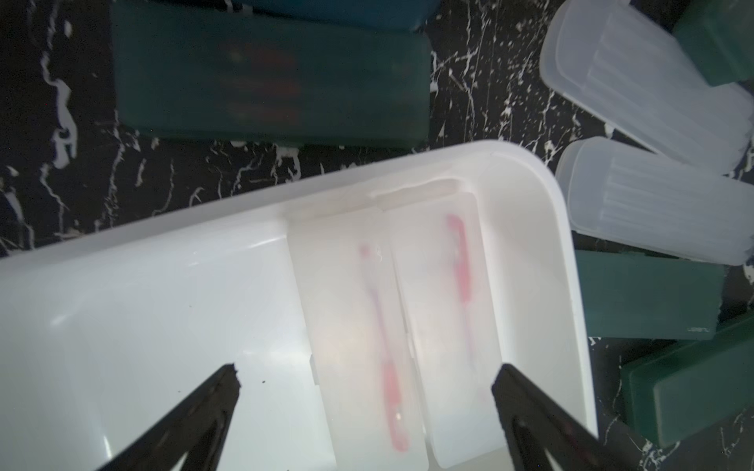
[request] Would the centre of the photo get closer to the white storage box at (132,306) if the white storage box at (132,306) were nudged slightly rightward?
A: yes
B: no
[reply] A
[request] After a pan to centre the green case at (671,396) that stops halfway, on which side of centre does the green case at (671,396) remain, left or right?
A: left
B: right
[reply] B
